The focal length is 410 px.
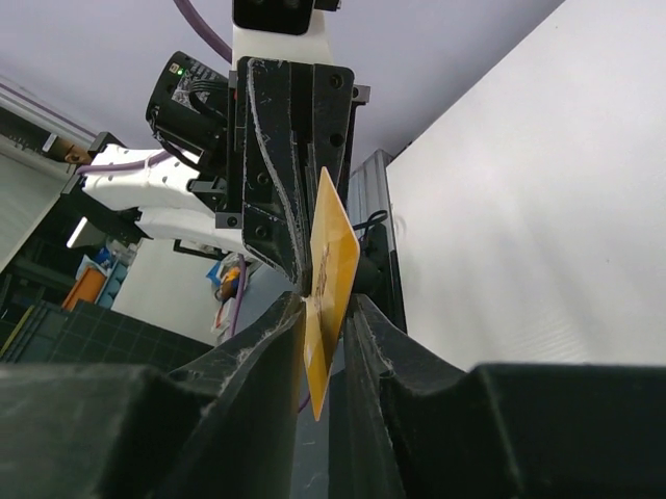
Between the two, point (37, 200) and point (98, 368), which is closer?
point (98, 368)

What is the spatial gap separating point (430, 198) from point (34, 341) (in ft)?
6.30

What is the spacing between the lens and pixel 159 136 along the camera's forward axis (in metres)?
0.30

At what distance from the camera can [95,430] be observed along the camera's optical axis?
3.0 cm

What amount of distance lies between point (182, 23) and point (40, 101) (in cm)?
29.7

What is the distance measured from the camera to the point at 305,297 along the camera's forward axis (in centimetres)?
17.0

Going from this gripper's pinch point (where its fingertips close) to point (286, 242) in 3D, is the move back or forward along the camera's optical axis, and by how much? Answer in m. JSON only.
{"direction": "forward", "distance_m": 0.043}

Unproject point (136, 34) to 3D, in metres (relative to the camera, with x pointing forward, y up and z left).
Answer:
(0.581, 0.304, 0.278)

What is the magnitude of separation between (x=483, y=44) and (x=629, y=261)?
0.44 metres

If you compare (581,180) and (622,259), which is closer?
(622,259)

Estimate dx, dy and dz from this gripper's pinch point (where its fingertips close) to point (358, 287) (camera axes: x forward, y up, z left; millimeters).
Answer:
(363, -33, -38)

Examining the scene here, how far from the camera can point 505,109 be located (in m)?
0.50

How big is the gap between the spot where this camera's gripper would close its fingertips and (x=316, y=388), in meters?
0.04

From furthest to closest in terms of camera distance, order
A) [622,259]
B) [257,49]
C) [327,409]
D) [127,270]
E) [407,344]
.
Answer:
1. [127,270]
2. [327,409]
3. [622,259]
4. [257,49]
5. [407,344]

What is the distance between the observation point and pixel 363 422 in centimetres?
7.3

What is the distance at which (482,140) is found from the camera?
504 mm

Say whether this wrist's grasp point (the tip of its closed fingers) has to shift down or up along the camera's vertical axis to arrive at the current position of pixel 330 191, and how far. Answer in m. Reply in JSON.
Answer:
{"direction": "up", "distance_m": 0.037}

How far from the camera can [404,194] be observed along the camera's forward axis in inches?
23.38

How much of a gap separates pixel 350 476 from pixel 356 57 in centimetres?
57.8

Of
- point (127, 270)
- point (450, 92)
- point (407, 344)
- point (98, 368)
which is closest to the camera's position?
point (98, 368)

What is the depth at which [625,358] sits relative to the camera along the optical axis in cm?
27.0

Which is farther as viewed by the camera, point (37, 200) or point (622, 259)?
point (37, 200)

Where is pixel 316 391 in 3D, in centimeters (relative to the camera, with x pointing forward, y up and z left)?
(15.9, -5.7, 0.5)

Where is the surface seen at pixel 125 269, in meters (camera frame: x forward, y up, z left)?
(2.430, -0.141, 1.226)

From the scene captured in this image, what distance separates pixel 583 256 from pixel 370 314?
0.29 meters

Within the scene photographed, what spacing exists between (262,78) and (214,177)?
15.7 centimetres

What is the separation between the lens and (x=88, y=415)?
3.0cm
